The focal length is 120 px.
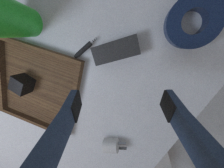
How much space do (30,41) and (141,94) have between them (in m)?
0.240

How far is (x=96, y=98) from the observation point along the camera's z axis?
238 mm

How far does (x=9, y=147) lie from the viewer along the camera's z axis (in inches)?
13.86

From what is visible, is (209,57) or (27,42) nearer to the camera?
(209,57)

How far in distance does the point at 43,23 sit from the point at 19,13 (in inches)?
1.87

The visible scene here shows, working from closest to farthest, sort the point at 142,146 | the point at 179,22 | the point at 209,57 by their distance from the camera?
the point at 179,22 < the point at 209,57 < the point at 142,146

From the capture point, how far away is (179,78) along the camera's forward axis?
0.193 meters

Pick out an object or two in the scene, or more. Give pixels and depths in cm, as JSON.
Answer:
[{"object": "block", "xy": [116, 50], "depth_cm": 18.2}, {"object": "plug", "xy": [84, 48], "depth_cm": 20.4}, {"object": "tray", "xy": [46, 77], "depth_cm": 24.5}]

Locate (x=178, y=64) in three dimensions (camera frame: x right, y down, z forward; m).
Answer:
(0.106, -0.030, 0.188)

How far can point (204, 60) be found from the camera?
178 mm

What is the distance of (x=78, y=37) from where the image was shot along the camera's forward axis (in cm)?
20.9

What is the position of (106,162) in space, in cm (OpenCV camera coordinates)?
(-1.3, 19.0, 28.4)

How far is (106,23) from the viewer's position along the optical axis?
0.192 metres

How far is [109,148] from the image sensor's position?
23.3 cm

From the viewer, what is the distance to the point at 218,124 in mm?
1122

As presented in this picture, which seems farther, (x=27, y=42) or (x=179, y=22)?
(x=27, y=42)

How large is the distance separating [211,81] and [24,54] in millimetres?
344

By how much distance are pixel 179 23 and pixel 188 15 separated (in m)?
0.028
